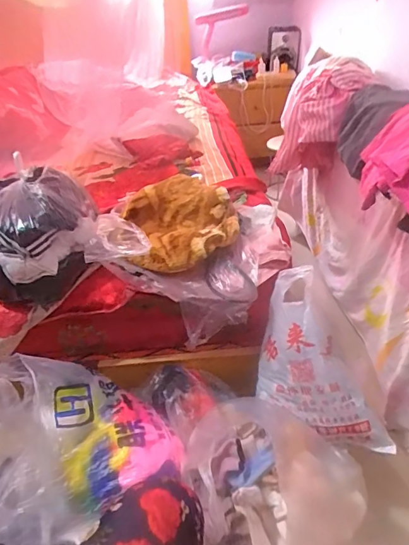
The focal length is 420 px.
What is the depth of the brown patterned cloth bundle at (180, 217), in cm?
90.3
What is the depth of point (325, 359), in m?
0.766
